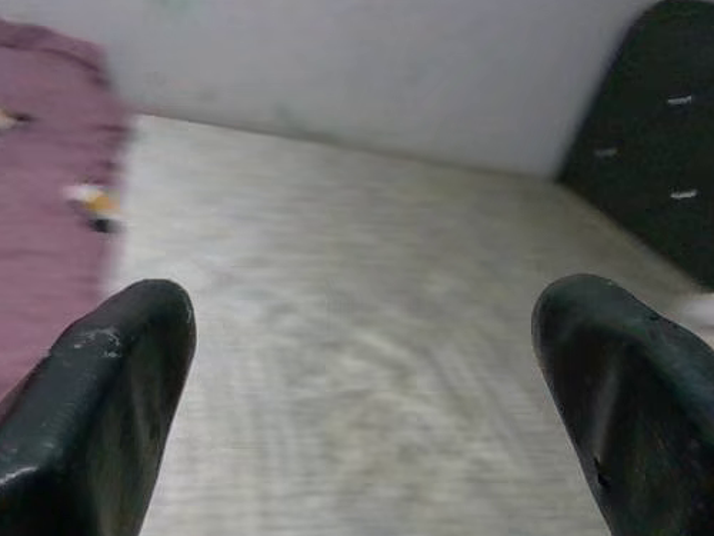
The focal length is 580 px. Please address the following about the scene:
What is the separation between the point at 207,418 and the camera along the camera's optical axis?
1.964ft

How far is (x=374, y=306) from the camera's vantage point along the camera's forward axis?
87.3 cm

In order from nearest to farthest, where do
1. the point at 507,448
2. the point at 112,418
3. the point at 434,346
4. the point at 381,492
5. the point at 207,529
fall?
1. the point at 112,418
2. the point at 207,529
3. the point at 381,492
4. the point at 507,448
5. the point at 434,346

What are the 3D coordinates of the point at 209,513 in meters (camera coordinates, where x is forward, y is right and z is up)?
(0.506, -0.132, -0.219)

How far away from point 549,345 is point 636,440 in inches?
1.05

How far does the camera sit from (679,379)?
0.068 m

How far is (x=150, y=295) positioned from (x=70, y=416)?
0.032 m

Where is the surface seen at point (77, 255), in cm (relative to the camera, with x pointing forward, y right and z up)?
(75.2, -37.1, 1.7)

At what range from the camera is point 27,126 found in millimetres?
988

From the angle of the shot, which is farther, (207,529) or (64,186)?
(64,186)

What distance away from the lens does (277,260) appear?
0.905 meters

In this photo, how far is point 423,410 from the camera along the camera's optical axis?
0.704 meters

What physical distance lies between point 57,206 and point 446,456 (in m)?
0.632

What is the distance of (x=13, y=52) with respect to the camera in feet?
3.598

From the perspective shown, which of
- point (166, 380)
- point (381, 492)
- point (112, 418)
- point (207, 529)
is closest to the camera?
point (112, 418)

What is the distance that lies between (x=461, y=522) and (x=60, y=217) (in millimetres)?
658

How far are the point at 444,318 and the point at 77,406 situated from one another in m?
0.856

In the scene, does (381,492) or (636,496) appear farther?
(381,492)

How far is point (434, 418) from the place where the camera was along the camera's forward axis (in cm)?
69.7

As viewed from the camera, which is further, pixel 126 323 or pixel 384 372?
pixel 384 372

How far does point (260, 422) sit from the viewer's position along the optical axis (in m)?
0.615

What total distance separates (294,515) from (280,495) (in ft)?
0.079

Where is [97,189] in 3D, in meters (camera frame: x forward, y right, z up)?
(0.866, -0.395, 0.120)
